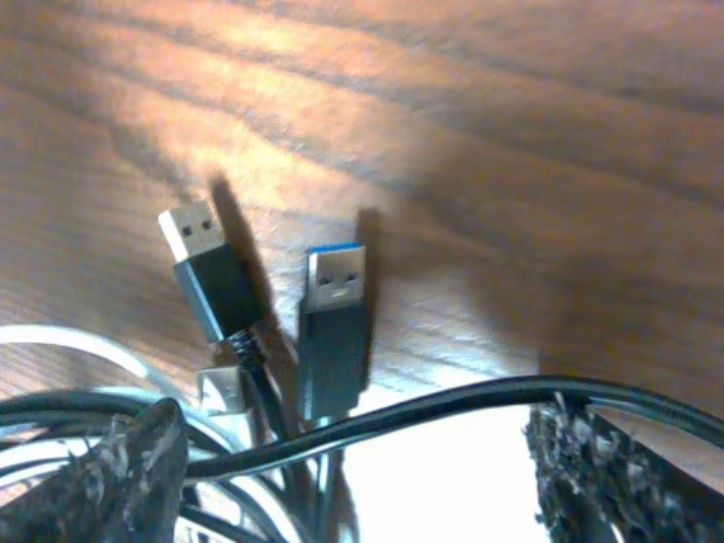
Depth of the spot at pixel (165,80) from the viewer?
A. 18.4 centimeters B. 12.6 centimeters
B
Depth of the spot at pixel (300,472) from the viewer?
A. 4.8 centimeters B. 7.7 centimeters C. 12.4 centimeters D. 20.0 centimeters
C
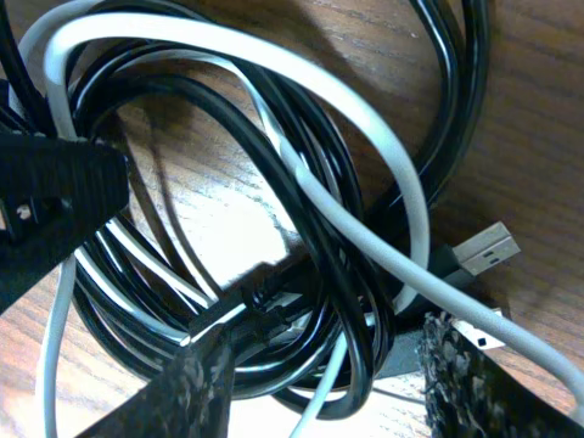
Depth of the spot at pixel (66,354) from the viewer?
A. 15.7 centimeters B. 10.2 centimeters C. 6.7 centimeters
A
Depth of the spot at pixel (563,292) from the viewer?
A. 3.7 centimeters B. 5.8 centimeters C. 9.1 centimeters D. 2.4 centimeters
C
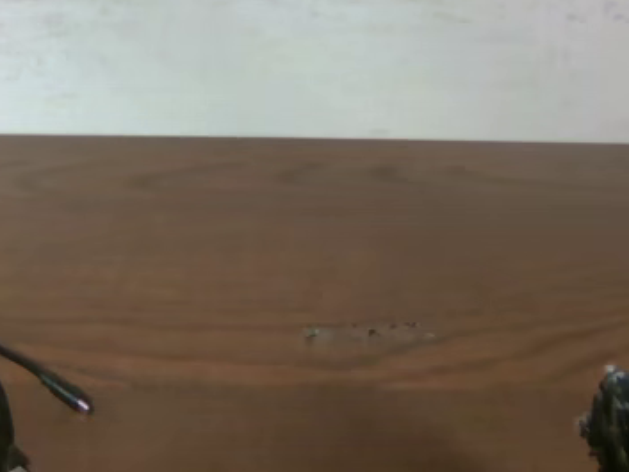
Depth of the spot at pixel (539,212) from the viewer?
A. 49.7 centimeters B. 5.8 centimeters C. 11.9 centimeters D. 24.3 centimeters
A
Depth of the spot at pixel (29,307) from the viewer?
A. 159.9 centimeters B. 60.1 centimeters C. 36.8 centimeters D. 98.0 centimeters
C
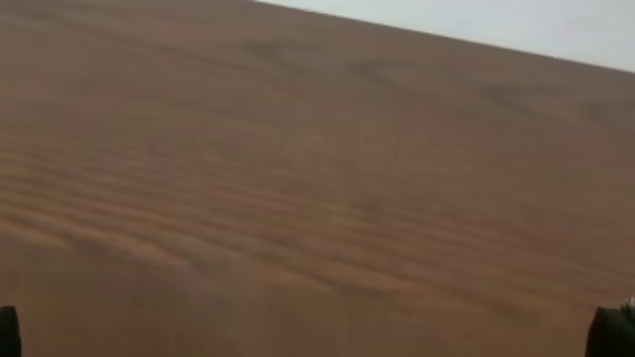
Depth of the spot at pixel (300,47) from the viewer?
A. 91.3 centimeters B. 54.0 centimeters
B
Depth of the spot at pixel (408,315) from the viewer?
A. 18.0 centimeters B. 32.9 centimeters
B
